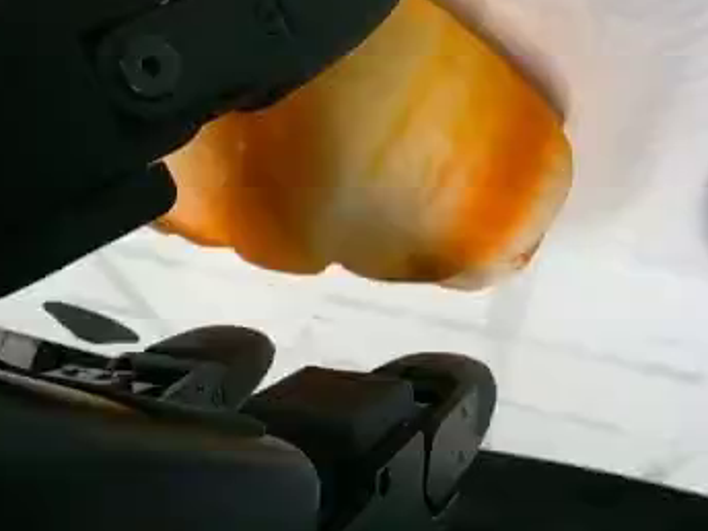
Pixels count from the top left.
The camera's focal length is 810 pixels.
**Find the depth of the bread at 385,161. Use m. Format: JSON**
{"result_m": 0.140}

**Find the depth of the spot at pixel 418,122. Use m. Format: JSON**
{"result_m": 0.140}

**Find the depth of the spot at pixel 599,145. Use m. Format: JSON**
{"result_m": 0.182}

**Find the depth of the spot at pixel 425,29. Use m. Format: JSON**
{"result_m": 0.140}

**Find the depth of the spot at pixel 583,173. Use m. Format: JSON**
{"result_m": 0.195}

